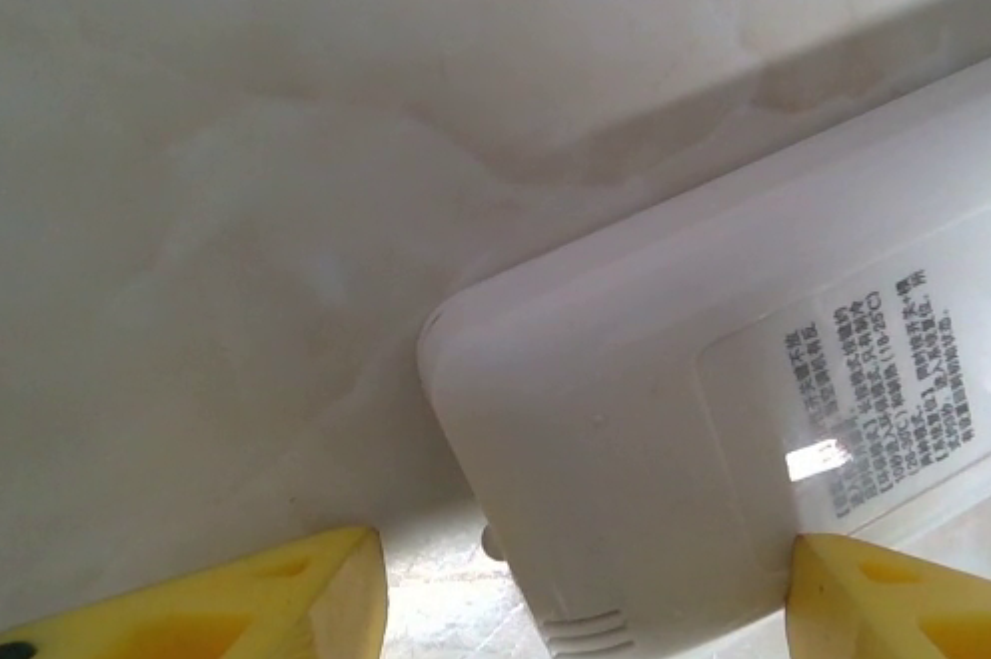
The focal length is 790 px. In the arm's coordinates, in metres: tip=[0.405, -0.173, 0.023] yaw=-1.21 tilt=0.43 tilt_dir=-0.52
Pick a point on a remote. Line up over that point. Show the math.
Remote: at (752, 396)
Where the gripper would land: (584, 569)
Gap right in the picture ~ 0.015 m
Gap up in the picture ~ 0.023 m
Picture right, in the arm's axes = (cos(yaw), sin(yaw)) = (cos(-1.21), sin(-1.21)) = (0.353, -0.936)
Picture up, in the arm's axes = (-sin(yaw), cos(yaw)) = (0.936, 0.353)
Move = gap right * picture right + gap up * picture up = 0.015 * (0.353, -0.936) + 0.023 * (0.936, 0.353) = (0.027, -0.006) m
Target = tip + move = (0.405, -0.173) + (0.027, -0.006) = (0.432, -0.179) m
Distance to move = sqrt(0.027**2 + (-0.006)**2) = 0.028 m
Lined up before the move (within 0.02 m)? 0.028 >= 0.02, so no
